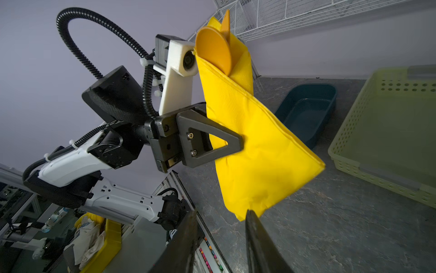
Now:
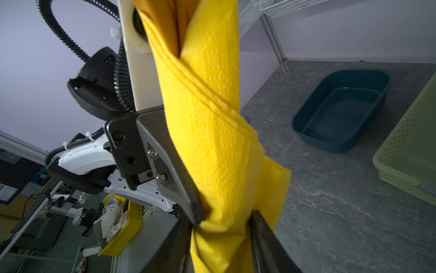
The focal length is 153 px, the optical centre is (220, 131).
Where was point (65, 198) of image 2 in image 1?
[29, 223]
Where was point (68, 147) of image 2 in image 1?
[49, 159]
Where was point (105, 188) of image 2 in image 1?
[87, 200]
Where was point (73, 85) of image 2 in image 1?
moved
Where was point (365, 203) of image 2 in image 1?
[327, 189]
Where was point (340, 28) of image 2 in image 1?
[299, 51]
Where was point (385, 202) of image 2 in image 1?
[341, 186]
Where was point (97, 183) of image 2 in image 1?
[79, 194]
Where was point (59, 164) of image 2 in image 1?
[39, 177]
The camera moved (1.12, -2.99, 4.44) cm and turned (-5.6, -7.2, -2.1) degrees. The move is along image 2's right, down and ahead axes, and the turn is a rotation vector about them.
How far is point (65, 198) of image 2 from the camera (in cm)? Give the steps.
In image 1: (29, 223)
Lens distortion: small, but non-square pixels can throw off triangulation
Depth ≈ 69.1 cm
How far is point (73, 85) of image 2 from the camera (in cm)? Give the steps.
In image 1: it moved, so can't triangulate
Depth ≈ 15.3 cm
